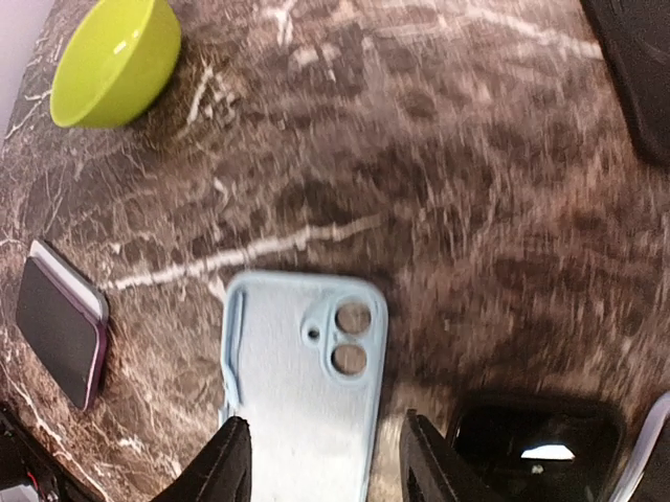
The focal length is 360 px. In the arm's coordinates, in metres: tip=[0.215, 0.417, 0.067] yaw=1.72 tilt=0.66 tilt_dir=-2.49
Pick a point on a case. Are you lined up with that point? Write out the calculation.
Case: pixel (310, 413)
Going straight down, the gripper lands at: (371, 388)
Gap right in the image ~ -0.029 m
Gap up in the image ~ -0.015 m
Image right, in the arm's axes = (cos(yaw), sin(yaw)) = (cos(1.72), sin(1.72)) = (-0.149, 0.989)
Image up, in the arm's axes = (-sin(yaw), cos(yaw)) = (-0.989, -0.149)
Move = gap right * image right + gap up * image up = -0.029 * (-0.149, 0.989) + (-0.015) * (-0.989, -0.149) = (0.019, -0.026) m
New position = tip + move = (0.215, 0.417) + (0.019, -0.026) = (0.234, 0.391) m
Distance to move = sqrt(0.019**2 + (-0.026)**2) = 0.032 m
Lined up (within 0.02 m)? 0.032 >= 0.02, so no
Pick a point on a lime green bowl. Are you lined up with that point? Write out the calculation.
Lime green bowl: pixel (101, 65)
Going straight down, the gripper lands at: (371, 388)
Gap right in the image ~ -0.195 m
Gap up in the image ~ 0.209 m
Image right, in the arm's axes = (cos(yaw), sin(yaw)) = (cos(1.72), sin(1.72)) = (-0.149, 0.989)
Image up, in the arm's axes = (-sin(yaw), cos(yaw)) = (-0.989, -0.149)
Move = gap right * image right + gap up * image up = -0.195 * (-0.149, 0.989) + 0.209 * (-0.989, -0.149) = (-0.178, -0.224) m
New position = tip + move = (0.215, 0.417) + (-0.178, -0.224) = (0.037, 0.193) m
Distance to move = sqrt((-0.178)**2 + (-0.224)**2) = 0.286 m
Lined up (within 0.02 m)? 0.286 >= 0.02, so no
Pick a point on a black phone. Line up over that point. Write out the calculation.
Black phone: pixel (59, 328)
Going straight down, the gripper lands at: (371, 388)
Gap right in the image ~ -0.228 m
Gap up in the image ~ 0.010 m
Image right, in the arm's axes = (cos(yaw), sin(yaw)) = (cos(1.72), sin(1.72)) = (-0.149, 0.989)
Image up, in the arm's axes = (-sin(yaw), cos(yaw)) = (-0.989, -0.149)
Move = gap right * image right + gap up * image up = -0.228 * (-0.149, 0.989) + 0.010 * (-0.989, -0.149) = (0.024, -0.227) m
New position = tip + move = (0.215, 0.417) + (0.024, -0.227) = (0.239, 0.190) m
Distance to move = sqrt(0.024**2 + (-0.227)**2) = 0.228 m
Lined up before moving (within 0.02 m)? 0.228 >= 0.02, so no
